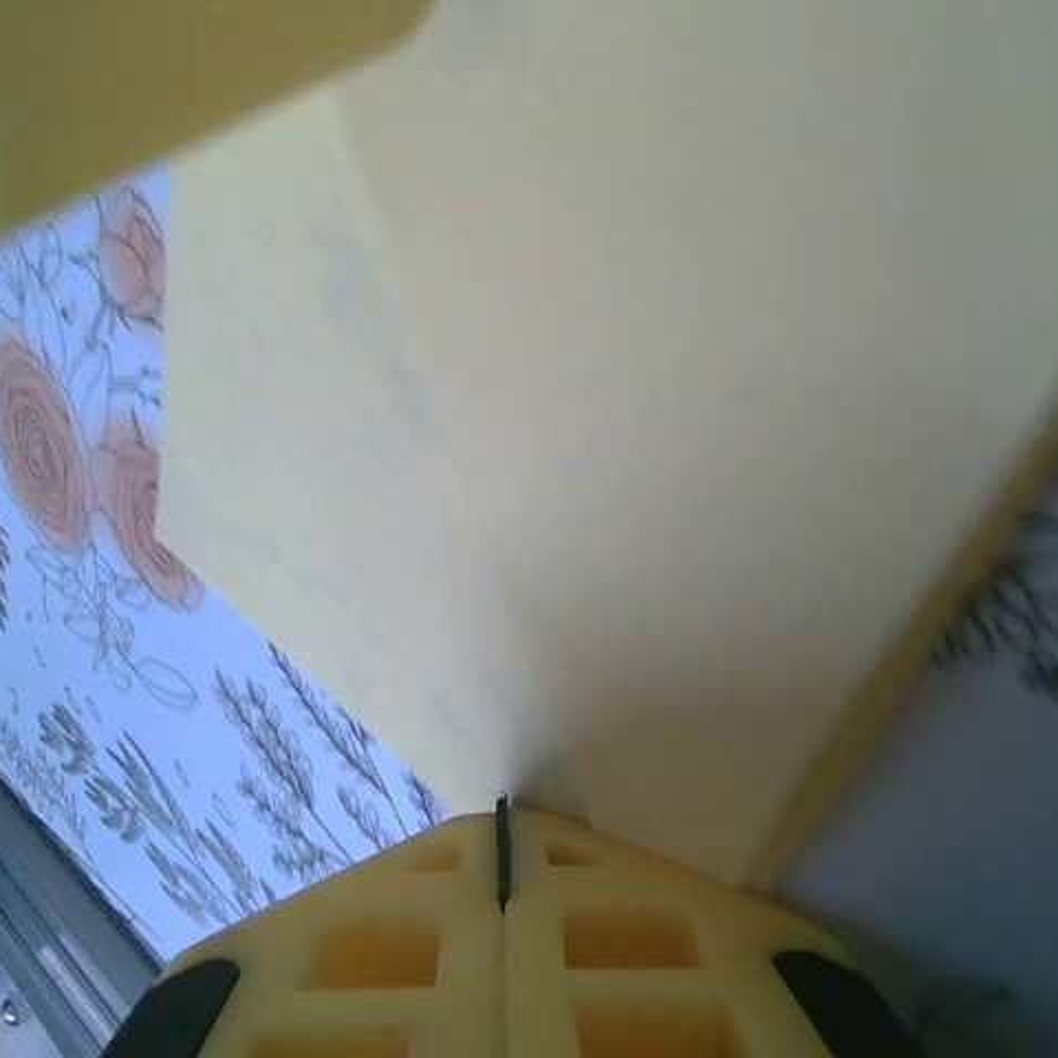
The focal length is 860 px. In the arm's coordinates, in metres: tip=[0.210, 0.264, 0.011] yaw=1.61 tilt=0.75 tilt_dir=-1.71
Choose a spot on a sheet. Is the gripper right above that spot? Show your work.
Sheet: pixel (664, 397)
Going straight down, the gripper lands at: (517, 846)
Gap right in the picture ≈ 0.017 m
Gap up in the picture ≈ 0.051 m
Picture right, in the arm's axes = (cos(yaw), sin(yaw)) = (cos(1.61), sin(1.61)) = (-0.039, 0.999)
Picture up, in the arm's axes = (-sin(yaw), cos(yaw)) = (-0.999, -0.039)
Move = gap right × picture right + gap up × picture up = 0.017 × (-0.039, 0.999) + 0.051 × (-0.999, -0.039) = (-0.052, 0.015) m
Goal = tip + move = (0.210, 0.264) + (-0.052, 0.015) = (0.158, 0.279) m
Length of the move = √((-0.052)² + 0.015²) = 0.054 m
Lined up (within 0.02 m)? 0.054 ≥ 0.02, so no
